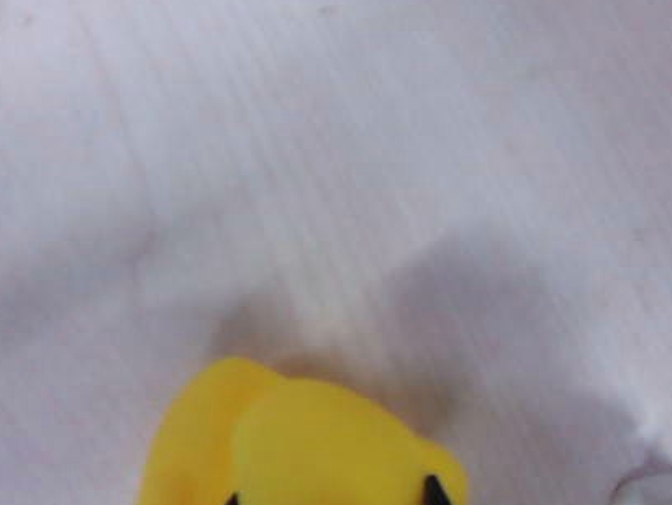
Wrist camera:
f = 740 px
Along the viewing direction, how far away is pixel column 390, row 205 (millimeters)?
Somewhere near 140mm.
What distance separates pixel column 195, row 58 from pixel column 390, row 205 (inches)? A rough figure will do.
About 2in apart.
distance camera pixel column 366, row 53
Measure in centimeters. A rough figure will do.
About 14cm from the camera.
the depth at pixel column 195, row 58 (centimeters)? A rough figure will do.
Maybe 14cm.
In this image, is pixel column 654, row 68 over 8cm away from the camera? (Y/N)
Y
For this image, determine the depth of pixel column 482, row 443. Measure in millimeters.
Pixel column 482, row 443 sits about 140mm away.
